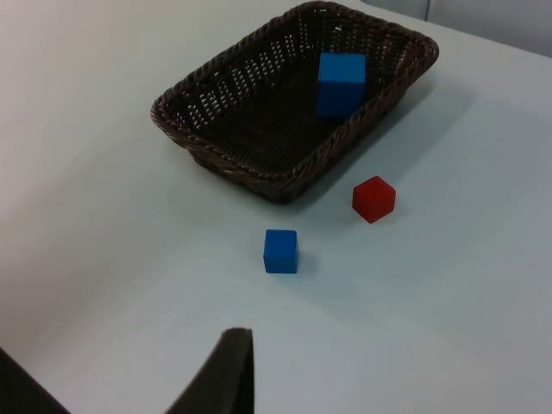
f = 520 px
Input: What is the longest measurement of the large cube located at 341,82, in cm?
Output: roughly 7.1 cm
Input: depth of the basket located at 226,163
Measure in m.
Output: roughly 0.494 m
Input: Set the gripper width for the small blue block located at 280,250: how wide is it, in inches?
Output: roughly 1.2 in
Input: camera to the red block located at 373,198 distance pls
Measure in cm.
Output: roughly 49.7 cm
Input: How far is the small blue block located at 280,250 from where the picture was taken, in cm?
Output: roughly 45.8 cm
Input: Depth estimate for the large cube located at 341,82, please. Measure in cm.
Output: roughly 56.0 cm
